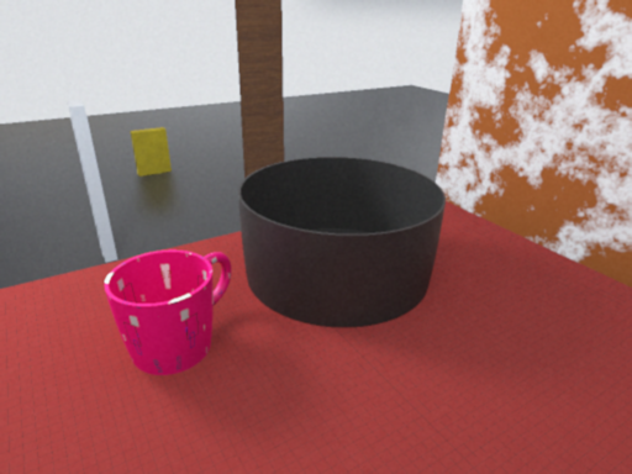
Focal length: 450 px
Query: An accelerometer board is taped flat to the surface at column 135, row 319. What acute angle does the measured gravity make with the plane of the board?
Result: ~3 degrees
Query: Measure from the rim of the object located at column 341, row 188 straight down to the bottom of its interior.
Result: ~0.101 m
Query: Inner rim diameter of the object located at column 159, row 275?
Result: ~0.080 m
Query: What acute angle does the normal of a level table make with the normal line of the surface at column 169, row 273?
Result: ~86 degrees
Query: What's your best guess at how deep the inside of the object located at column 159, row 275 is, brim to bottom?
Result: ~0.074 m
